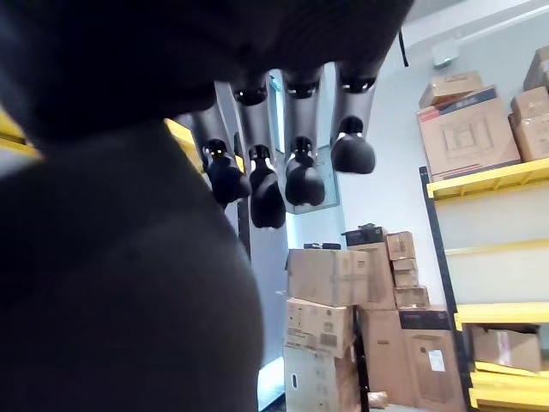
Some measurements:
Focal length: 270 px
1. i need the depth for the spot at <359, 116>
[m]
0.115
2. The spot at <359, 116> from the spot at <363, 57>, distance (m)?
0.050
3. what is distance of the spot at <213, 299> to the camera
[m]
0.069
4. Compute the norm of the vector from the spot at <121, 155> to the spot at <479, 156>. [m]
1.309
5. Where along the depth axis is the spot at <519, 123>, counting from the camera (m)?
0.946
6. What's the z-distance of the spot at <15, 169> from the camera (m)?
0.066
